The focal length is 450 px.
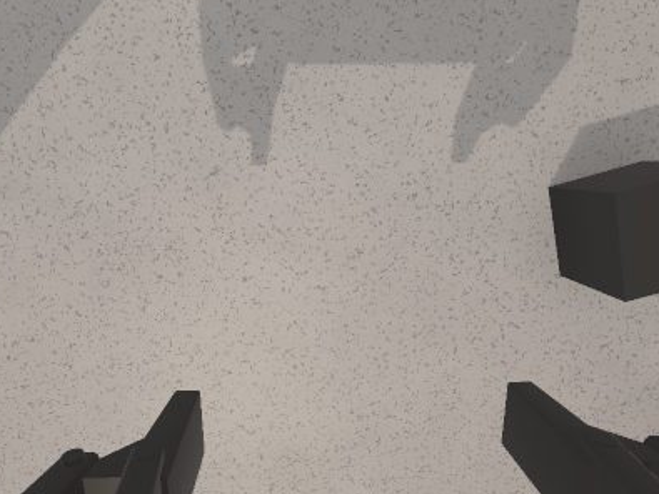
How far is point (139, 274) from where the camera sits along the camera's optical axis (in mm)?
252

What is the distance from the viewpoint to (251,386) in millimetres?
271

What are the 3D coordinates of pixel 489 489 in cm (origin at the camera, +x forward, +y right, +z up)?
(29.9, 10.7, -16.4)

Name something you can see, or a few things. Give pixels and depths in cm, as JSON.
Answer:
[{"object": "block", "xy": [646, 226], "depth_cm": 21.8}]

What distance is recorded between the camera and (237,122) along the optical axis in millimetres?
243

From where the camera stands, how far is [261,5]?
0.770 feet

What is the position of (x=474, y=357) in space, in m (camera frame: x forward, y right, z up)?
(0.281, 0.089, -0.069)

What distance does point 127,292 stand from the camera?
253mm

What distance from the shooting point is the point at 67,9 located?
0.741 ft

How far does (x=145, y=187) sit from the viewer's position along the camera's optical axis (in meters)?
0.244

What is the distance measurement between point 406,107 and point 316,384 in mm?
169

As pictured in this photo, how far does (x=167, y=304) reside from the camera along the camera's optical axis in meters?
0.257
